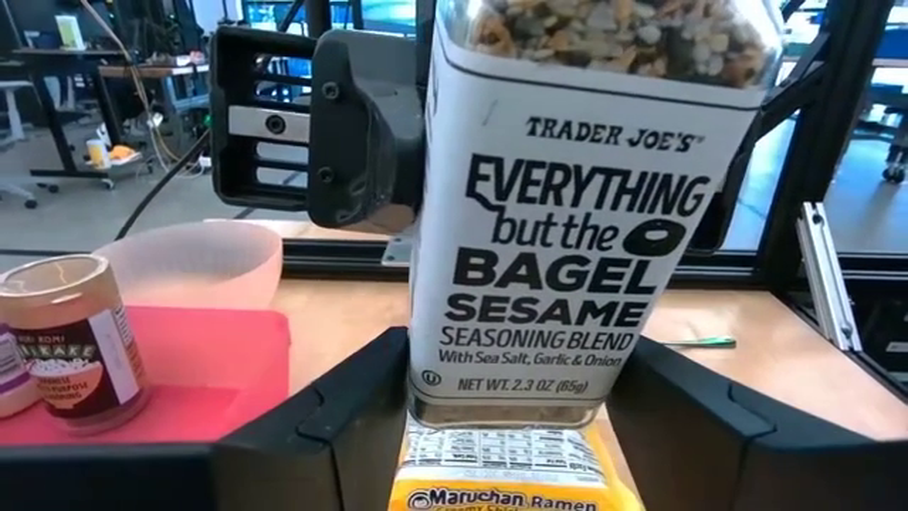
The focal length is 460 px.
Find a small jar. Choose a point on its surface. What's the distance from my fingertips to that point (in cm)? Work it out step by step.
Where the fingertips would meet: at (500, 340), depth ≈ 11.0 cm
Small jar: at (64, 342), depth ≈ 28.2 cm
Ahead = object depth - fingertip depth = 28.2 - 11.0 = 17.2 cm
Right of the fingertips ≈ -25.4 cm
Down from the fingertips ≈ 3.2 cm
Distance = sqrt(ahead^2 + right^2 + down^2) = sqrt(17.2^2 + (-25.4)^2 + 3.2^2) = 30.8 cm
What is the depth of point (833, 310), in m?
0.432
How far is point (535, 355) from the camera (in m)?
0.084
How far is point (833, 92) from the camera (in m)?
0.423
